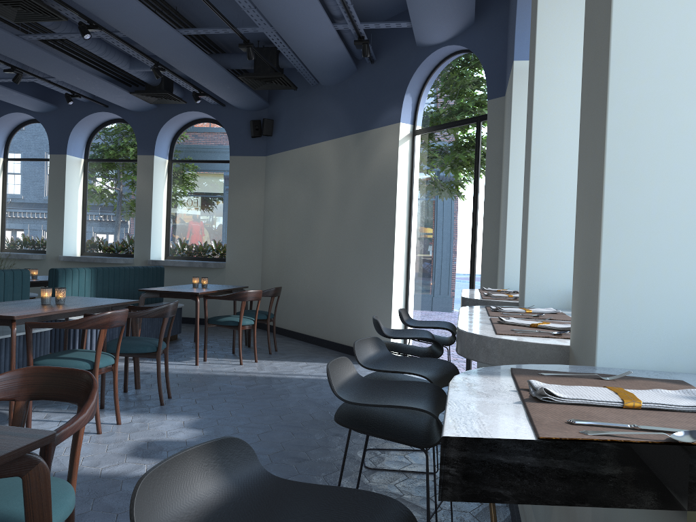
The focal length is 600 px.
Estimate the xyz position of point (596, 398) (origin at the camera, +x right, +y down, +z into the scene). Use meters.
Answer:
(0.38, 0.21, 0.92)

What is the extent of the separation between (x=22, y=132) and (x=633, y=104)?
1162 centimetres

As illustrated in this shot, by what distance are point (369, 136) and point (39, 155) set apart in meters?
6.78

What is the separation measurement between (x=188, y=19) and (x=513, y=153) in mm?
4572

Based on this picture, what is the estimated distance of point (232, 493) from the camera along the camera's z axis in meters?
1.15

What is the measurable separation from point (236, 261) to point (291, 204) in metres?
1.50

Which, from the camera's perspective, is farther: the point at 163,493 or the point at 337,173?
the point at 337,173

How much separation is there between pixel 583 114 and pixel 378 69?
5.74m

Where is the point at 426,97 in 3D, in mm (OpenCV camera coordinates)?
(856, -1783, 6576)

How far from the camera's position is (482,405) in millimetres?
904

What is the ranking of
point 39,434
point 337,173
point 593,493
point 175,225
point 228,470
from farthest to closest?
point 175,225, point 337,173, point 39,434, point 228,470, point 593,493

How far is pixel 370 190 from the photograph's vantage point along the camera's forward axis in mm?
7029

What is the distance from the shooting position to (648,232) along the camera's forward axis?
1.27 metres

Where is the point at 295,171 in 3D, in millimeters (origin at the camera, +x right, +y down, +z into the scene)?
(-748, -1270, 8562)

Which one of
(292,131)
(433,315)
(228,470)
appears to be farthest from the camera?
(292,131)

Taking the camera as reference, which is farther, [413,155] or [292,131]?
[292,131]

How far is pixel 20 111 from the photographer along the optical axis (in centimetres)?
1020

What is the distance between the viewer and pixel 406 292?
674 centimetres

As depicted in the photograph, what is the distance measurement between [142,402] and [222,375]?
1.19 meters

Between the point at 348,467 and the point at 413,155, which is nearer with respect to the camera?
the point at 348,467

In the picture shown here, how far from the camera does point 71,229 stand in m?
10.2

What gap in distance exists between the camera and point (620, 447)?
0.99 metres

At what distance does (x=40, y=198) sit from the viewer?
10692 mm
